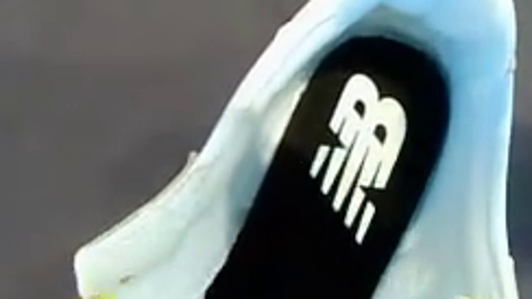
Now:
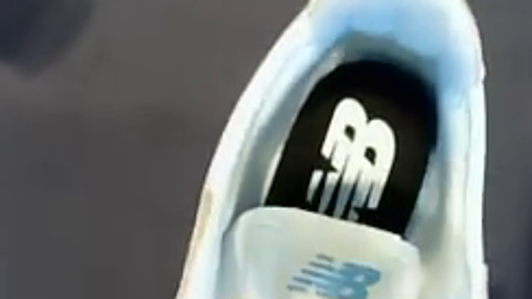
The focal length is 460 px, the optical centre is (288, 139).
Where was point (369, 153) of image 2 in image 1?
[379, 131]
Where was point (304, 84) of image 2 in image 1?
[320, 52]
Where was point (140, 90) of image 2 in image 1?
[114, 38]
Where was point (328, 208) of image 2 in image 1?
[333, 183]
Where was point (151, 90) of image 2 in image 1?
[126, 40]
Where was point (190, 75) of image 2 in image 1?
[172, 29]
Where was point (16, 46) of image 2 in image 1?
out of view
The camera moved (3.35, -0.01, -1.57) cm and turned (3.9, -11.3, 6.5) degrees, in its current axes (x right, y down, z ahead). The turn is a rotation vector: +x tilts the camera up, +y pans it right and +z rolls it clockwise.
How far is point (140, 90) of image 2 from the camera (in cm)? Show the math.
Match in image 1: (114, 38)
Lens distortion: too large to triangulate
Depth by eye ≈ 23.5 cm
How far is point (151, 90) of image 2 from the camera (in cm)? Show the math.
Match in image 1: (126, 40)
Lens distortion: too large to triangulate
Depth by eye ≈ 23.5 cm
